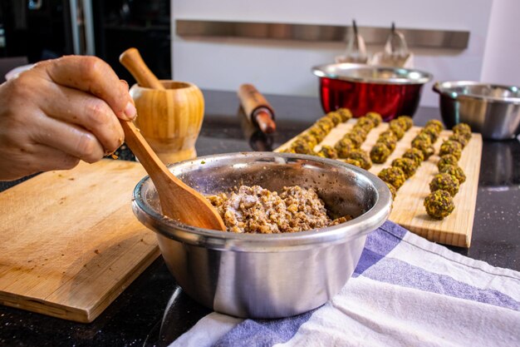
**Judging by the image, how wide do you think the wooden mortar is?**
Around 10 cm.

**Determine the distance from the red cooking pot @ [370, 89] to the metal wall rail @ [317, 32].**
Around 54 cm.

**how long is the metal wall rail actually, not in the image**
Around 75 cm.

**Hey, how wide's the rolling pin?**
Around 5 cm.

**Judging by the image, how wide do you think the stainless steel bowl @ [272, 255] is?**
Around 25 cm.

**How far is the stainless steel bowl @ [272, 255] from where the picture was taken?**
Around 83 cm.

